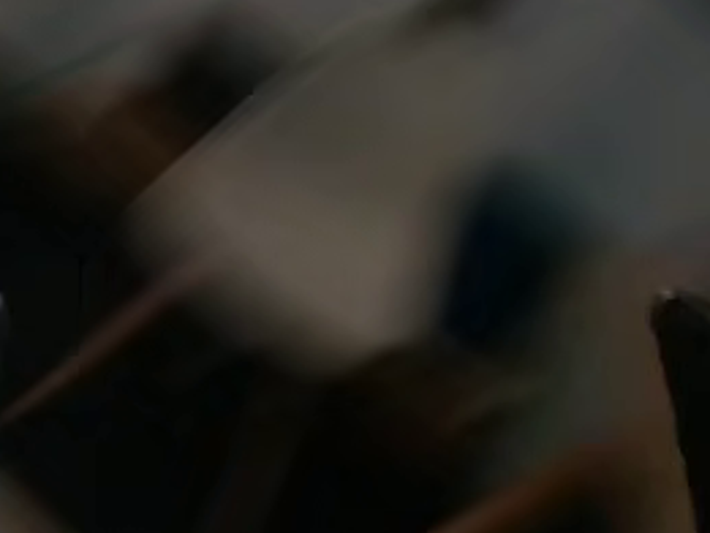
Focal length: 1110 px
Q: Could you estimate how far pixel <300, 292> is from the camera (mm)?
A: 837 millimeters
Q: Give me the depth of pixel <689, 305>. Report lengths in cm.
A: 10.8 centimeters
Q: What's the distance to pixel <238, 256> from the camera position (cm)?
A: 83.2 centimeters
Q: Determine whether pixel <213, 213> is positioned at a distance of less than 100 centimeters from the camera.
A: yes
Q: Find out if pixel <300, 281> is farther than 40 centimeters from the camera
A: yes
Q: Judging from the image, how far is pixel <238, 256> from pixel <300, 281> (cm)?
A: 5.0 centimeters
